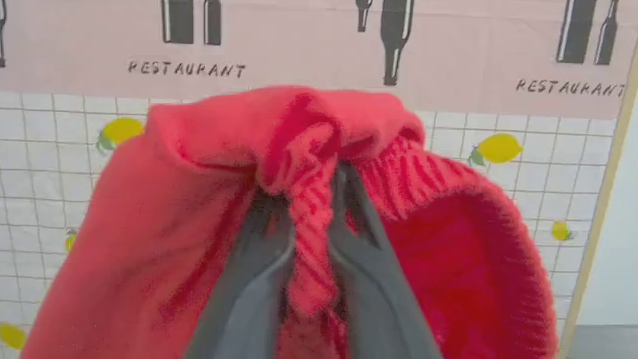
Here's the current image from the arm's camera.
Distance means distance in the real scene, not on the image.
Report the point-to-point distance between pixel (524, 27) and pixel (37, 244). approx. 85 cm
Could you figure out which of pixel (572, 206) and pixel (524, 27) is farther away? pixel (572, 206)
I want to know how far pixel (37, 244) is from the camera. approx. 80 cm
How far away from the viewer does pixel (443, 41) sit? approx. 72 cm
